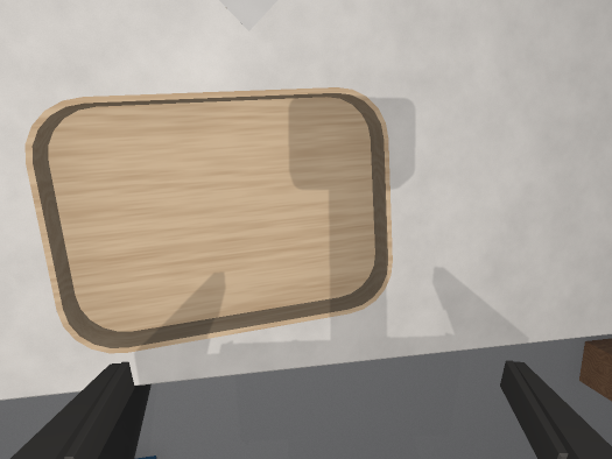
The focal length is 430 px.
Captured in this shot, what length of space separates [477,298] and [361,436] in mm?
1148

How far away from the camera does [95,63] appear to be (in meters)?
0.356

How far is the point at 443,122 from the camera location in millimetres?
433

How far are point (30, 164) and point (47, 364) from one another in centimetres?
18.3

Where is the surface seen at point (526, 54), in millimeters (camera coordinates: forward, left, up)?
(438, -233, 185)

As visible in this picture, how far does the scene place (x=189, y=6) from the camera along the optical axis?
36.3 cm

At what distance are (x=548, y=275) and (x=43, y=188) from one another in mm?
527

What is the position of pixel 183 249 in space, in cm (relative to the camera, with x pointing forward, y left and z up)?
(39.7, 11.1, -1.9)

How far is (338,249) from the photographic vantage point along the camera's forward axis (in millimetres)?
431

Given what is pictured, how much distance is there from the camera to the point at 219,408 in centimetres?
131.2

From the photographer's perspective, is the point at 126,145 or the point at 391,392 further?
the point at 391,392

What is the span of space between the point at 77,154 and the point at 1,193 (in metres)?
0.067

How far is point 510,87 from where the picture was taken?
1.449 ft

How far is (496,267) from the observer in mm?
481

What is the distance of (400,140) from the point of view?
1.398 feet
